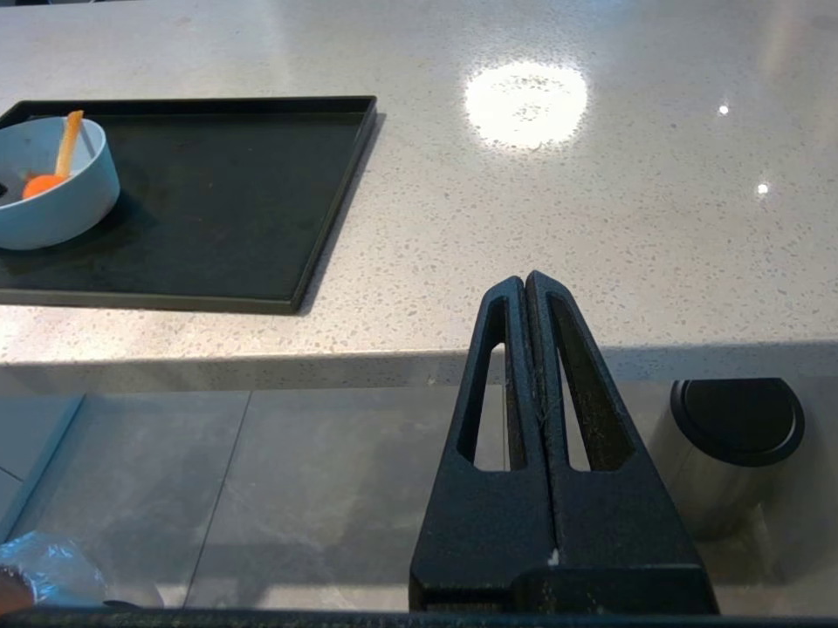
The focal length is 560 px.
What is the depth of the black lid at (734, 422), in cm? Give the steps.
True size ≈ 18.3 cm
Edges: (676, 422), (804, 422)
Size in pixels = 804 − 676 = 128 px
Depth = focal length × true size ÷ size in pixels = 560 × 18.3 ÷ 128 = 80.1 cm
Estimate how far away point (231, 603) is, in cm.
95.4
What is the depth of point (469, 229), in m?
0.381
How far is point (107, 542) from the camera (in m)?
1.023
